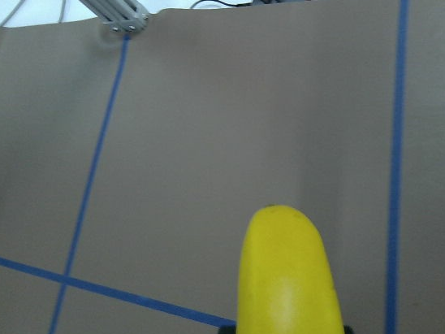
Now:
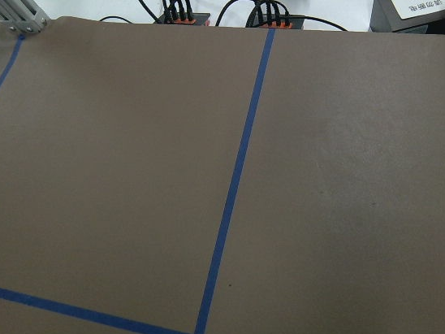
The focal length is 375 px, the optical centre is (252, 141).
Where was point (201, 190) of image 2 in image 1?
[351, 191]
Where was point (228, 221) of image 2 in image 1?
[389, 225]
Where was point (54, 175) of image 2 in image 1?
[186, 181]
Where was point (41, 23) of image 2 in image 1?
[143, 20]
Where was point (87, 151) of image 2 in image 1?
[216, 153]
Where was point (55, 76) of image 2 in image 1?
[168, 75]
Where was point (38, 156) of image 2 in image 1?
[167, 161]
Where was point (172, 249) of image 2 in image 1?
[328, 257]
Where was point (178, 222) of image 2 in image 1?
[329, 227]
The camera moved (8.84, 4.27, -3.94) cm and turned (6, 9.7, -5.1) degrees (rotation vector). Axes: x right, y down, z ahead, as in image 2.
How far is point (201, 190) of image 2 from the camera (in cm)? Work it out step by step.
In image 1: (351, 191)
Lens distortion: small
With the camera's turn undone = (351, 191) rotated by (-6, -9.7, 5.1) degrees = (280, 235)
Shift in x = 280 − 201 = 79 px
Pixels from centre = 280 − 252 = 28 px
Depth = (focal length × move right − pixels from centre × move ahead) ÷ shift = (375 × 8.84 − 28 × (-3.94)) ÷ 79 = (3315 − (-110.32)) ÷ 79 = 3425.32 ÷ 79 = 43.4 cm
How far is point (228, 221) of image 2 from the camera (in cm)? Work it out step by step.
In image 1: (389, 225)
Lens distortion: small
With the camera's turn undone = (389, 225) rotated by (-6, -9.7, 5.1) degrees = (314, 272)
Shift in x = 314 − 228 = 86 px
Pixels from centre = 314 − 252 = 62 px
Depth = (focal length × move right − pixels from centre × move ahead) ÷ shift = (375 × 8.84 − 62 × (-3.94)) ÷ 86 = (3315 − (-244.28)) ÷ 86 = 3559.28 ÷ 86 = 41.4 cm
